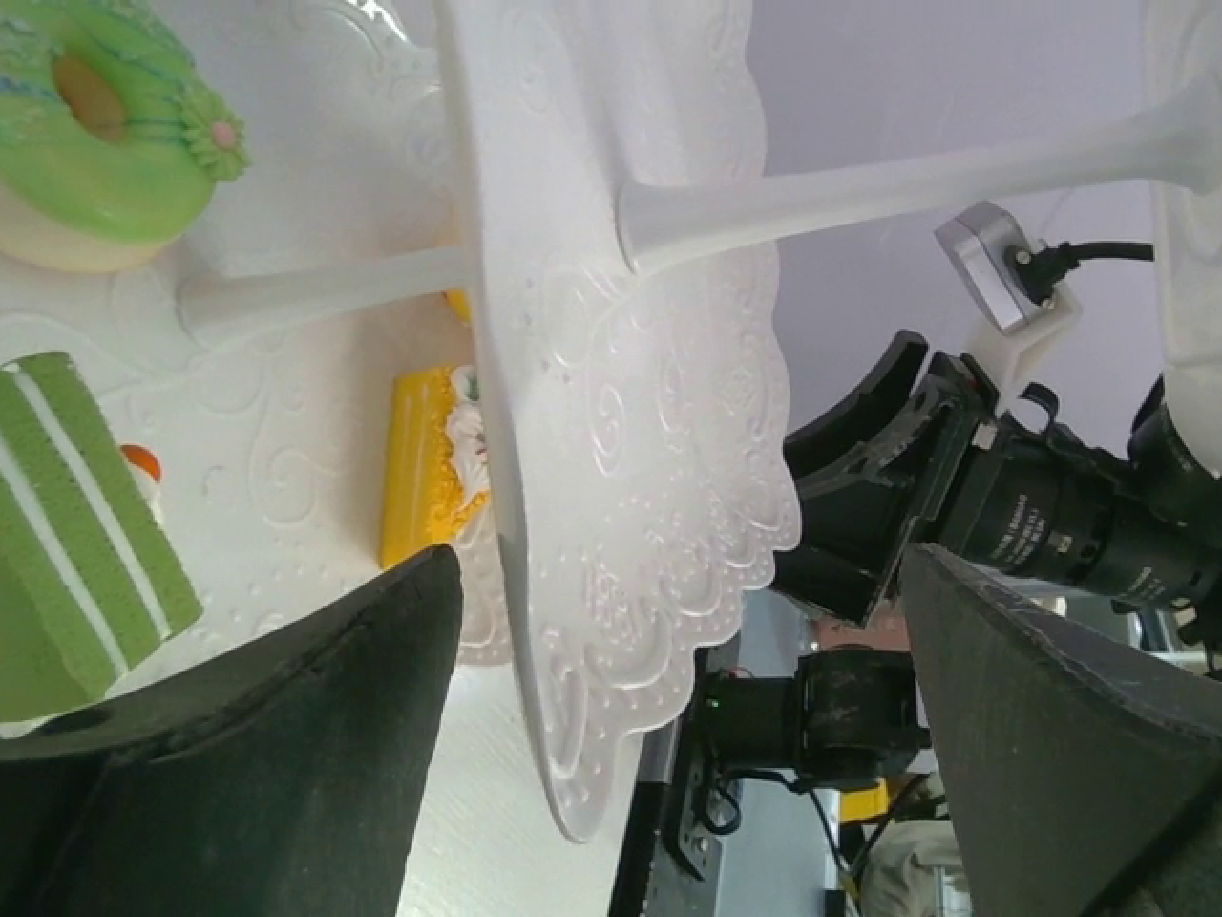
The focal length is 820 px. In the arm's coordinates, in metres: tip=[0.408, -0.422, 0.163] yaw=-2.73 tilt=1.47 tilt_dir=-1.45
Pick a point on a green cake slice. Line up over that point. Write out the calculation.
Green cake slice: at (29, 568)
Spot straight below the gripper: (184, 610)
Gap right in the picture ~ -0.035 m
Gap up in the picture ~ 0.001 m
Picture right, in the arm's axes = (cos(yaw), sin(yaw)) = (cos(-2.73), sin(-2.73)) = (-0.916, -0.400)
Picture up, in the arm's axes = (-sin(yaw), cos(yaw)) = (0.400, -0.916)
Move = gap right * picture right + gap up * picture up = -0.035 * (-0.916, -0.400) + 0.001 * (0.400, -0.916) = (0.032, 0.013) m
Goal = tip + move = (0.408, -0.422) + (0.032, 0.013) = (0.440, -0.409) m
Length of the move = sqrt(0.032**2 + 0.013**2) = 0.035 m
Already lined up (within 0.02 m)? 0.035 >= 0.02, so no
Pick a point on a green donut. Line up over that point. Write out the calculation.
Green donut: at (75, 100)
Spot straight below the gripper: (184, 610)
Gap right in the picture ~ -0.053 m
Gap up in the picture ~ 0.106 m
Picture right, in the arm's axes = (cos(yaw), sin(yaw)) = (cos(-2.73), sin(-2.73)) = (-0.916, -0.400)
Picture up, in the arm's axes = (-sin(yaw), cos(yaw)) = (0.400, -0.916)
Move = gap right * picture right + gap up * picture up = -0.053 * (-0.916, -0.400) + 0.106 * (0.400, -0.916) = (0.091, -0.076) m
Goal = tip + move = (0.408, -0.422) + (0.091, -0.076) = (0.499, -0.498) m
Length of the move = sqrt(0.091**2 + (-0.076)**2) = 0.119 m
Already lined up (within 0.02 m)? 0.119 >= 0.02, so no
